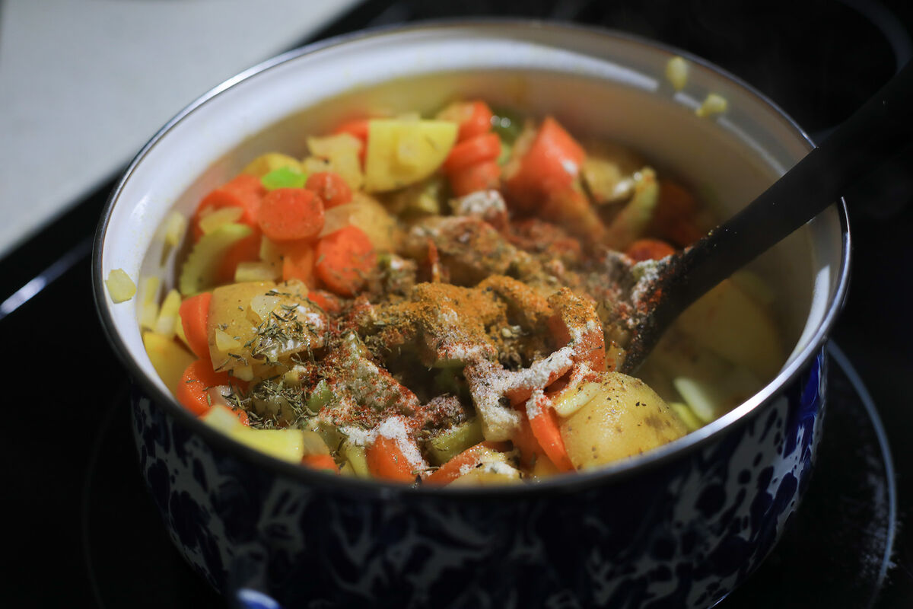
Estimate the distance from the camera to the diced celery at pixel [455, 441]. Round it.
29 cm
From where this photo was taken, how far away is the potato chunk at pixel [619, 422]? Round it.
27 cm
Next, the distance between the potato chunk at pixel [619, 422] and the diced celery at pixel [455, 441]. Round it.
5 cm
Which one is more distant from the lens: the green celery piece at pixel [208, 257] or the point at [523, 95]?
The point at [523, 95]
